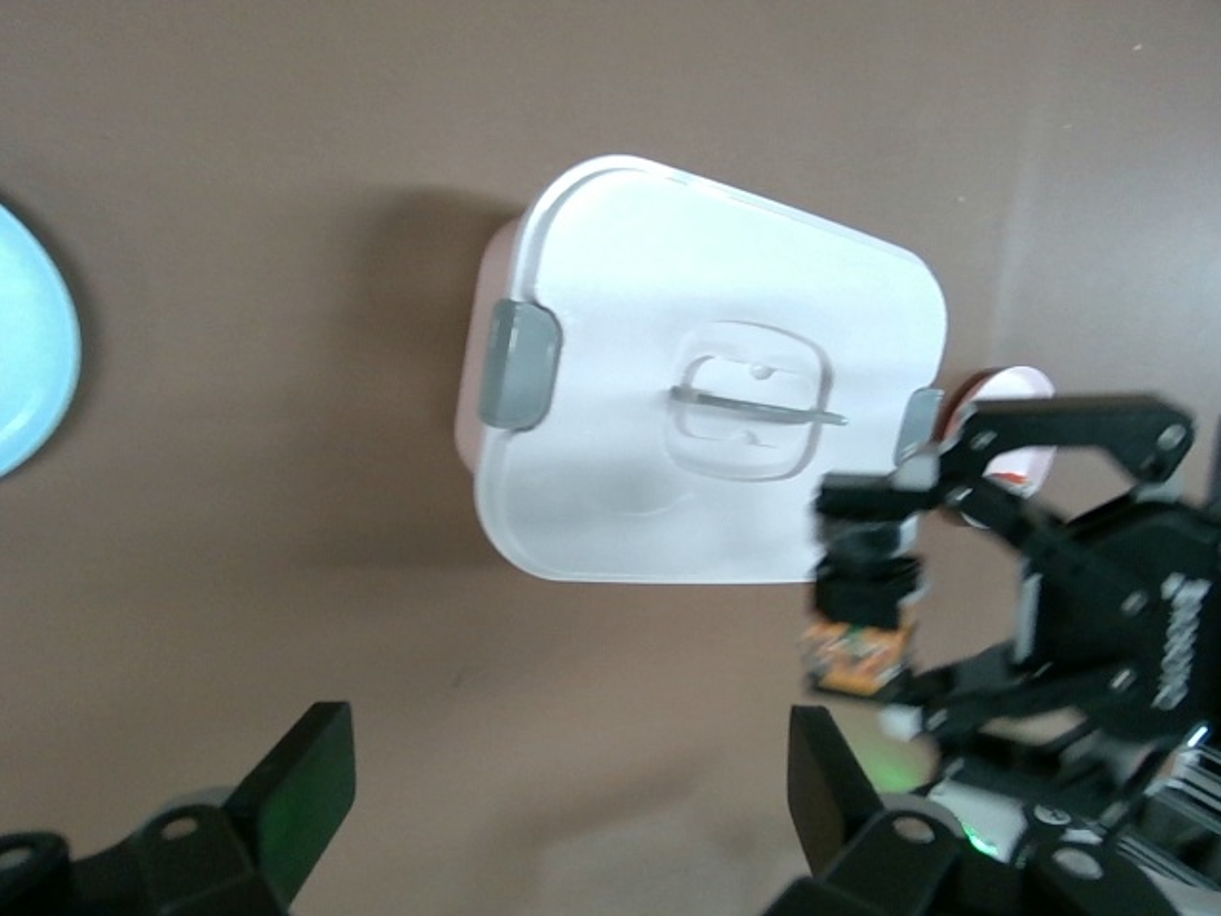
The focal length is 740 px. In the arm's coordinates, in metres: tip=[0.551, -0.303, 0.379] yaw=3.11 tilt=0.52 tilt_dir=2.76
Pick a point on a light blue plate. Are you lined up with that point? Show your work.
Light blue plate: at (41, 333)
Where the gripper would land: (328, 435)
Gap right in the image ~ -0.142 m
Gap up in the image ~ 0.077 m
Image right, in the arm's axes = (cos(yaw), sin(yaw)) = (cos(3.11), sin(3.11)) = (-1.000, 0.032)
Image up, in the arm's axes = (-sin(yaw), cos(yaw)) = (-0.032, -1.000)
Move = gap right * image right + gap up * image up = -0.142 * (-1.000, 0.032) + 0.077 * (-0.032, -1.000) = (0.140, -0.082) m
New position = tip + move = (0.551, -0.303) + (0.140, -0.082) = (0.691, -0.385) m
Length of the move = sqrt(0.140**2 + (-0.082)**2) = 0.162 m
Lined up (within 0.02 m)? 0.162 >= 0.02, so no
